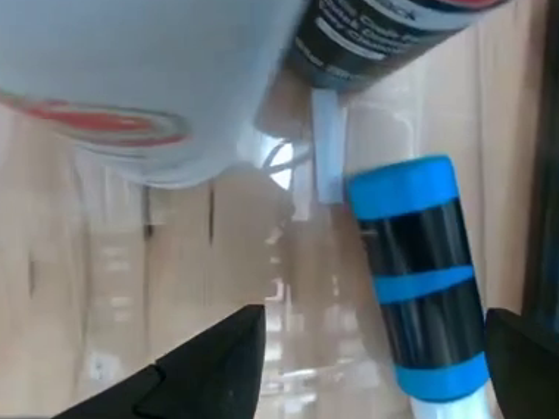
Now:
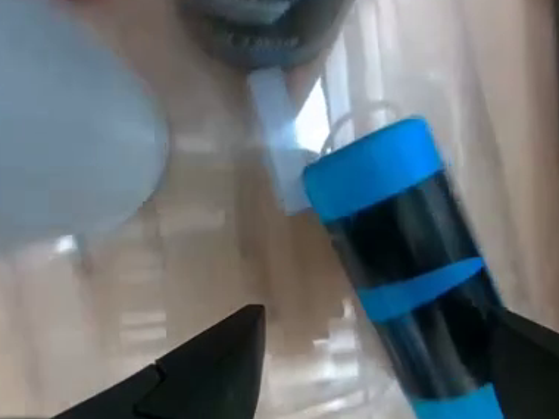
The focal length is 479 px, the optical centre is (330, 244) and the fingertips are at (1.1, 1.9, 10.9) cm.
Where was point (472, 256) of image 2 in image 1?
[468, 263]
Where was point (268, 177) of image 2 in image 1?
[312, 174]
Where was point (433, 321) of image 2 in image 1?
[430, 308]
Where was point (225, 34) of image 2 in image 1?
[315, 59]
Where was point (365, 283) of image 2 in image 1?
[382, 272]
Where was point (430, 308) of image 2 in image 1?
[430, 298]
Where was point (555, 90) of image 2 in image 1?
[533, 155]
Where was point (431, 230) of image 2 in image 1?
[444, 240]
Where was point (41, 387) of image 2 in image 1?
[89, 329]
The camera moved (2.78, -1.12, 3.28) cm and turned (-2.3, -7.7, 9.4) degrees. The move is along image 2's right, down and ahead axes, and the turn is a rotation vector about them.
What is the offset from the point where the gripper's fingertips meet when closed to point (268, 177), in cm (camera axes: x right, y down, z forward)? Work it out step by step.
Same point in image 1: (312, 174)
Lens distortion: small
Without the rotation = (312, 174) rotated by (2.3, 7.7, -9.4) degrees = (363, 153)
Disparity in x = 363 - 268 = 95 px
Pixels from centre = 363 - 330 = 33 px
Depth = (focal length · move right - pixels from centre · move ahead) / disparity = (479 · 2.78 - 33 · 3.28) / 95 = (1331.62 - 108.24) / 95 = 1223.38 / 95 = 12.9 cm
Right of the camera = (x - centre x) · depth / focal length = (268 - 330) · 12.9 / 479 = -1.7 cm
Down from the camera = (y - centre y) · depth / focal length = (177 - 244) · 12.9 / 479 = -1.8 cm
From the fingertips = (right, down, depth) - fingertips = (-1.7, -1.8, 12.9) - (1.1, 1.9, 10.9) = (-2.8, -3.7, 2.0) cm
Would the fingertips close on that exact spot? no
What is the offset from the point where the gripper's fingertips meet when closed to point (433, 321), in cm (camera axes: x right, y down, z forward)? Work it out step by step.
Same point in image 1: (430, 308)
Lens distortion: small
Without the rotation = (430, 308) rotated by (2.3, 7.7, -9.4) degrees = (507, 268)
Disparity in x = 507 - 433 = 74 px
Pixels from centre = 507 - 330 = 177 px
Depth = (focal length · move right - pixels from centre · move ahead) / disparity = (479 · 2.78 - 177 · 3.28) / 74 = (1331.62 - 580.56) / 74 = 751.06 / 74 = 10.1 cm
Right of the camera = (x - centre x) · depth / focal length = (433 - 330) · 10.1 / 479 = 2.2 cm
Down from the camera = (y - centre y) · depth / focal length = (321 - 244) · 10.1 / 479 = 1.6 cm
From the fingertips = (right, down, depth) - fingertips = (2.2, 1.6, 10.1) - (1.1, 1.9, 10.9) = (1.1, -0.3, -0.8) cm
Would the fingertips close on that exact spot? yes
